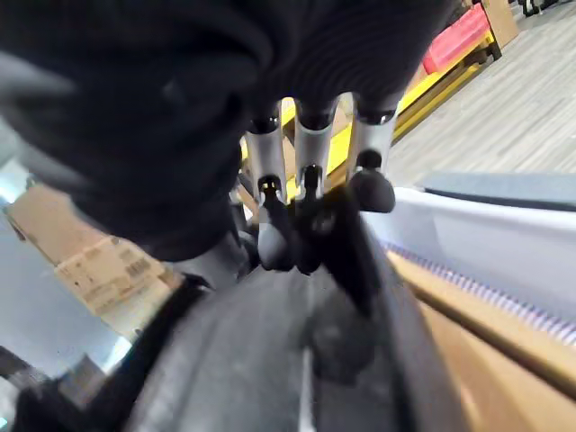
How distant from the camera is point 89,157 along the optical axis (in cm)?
8.6

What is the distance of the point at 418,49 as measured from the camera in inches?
3.34

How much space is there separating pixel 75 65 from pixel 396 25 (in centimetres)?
8.2

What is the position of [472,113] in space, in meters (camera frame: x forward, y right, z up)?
(1.352, 0.945, 0.553)

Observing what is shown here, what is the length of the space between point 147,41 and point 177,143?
0.025 metres

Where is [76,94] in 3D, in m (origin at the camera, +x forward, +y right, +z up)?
(0.064, -0.045, 0.031)

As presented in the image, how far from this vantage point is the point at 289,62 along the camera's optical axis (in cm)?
8.1

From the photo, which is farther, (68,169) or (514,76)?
(514,76)

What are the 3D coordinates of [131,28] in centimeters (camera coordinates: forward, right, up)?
(6.9, -3.5, 4.9)

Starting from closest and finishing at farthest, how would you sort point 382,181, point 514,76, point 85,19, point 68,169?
point 85,19, point 68,169, point 382,181, point 514,76

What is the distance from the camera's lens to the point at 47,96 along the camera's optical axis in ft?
0.238

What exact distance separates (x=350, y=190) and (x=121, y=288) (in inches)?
51.06

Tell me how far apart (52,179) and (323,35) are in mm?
93

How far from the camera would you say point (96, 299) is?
1180 mm

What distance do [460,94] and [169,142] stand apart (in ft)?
6.755

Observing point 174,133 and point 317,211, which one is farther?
point 317,211

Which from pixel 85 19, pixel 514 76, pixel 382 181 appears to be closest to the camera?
pixel 85 19

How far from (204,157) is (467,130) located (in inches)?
59.53

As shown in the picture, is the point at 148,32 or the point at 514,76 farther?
the point at 514,76

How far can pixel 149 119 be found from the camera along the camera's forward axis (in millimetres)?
76

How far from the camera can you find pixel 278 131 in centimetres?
14.2

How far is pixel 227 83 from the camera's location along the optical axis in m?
0.069

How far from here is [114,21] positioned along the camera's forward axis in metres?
0.067
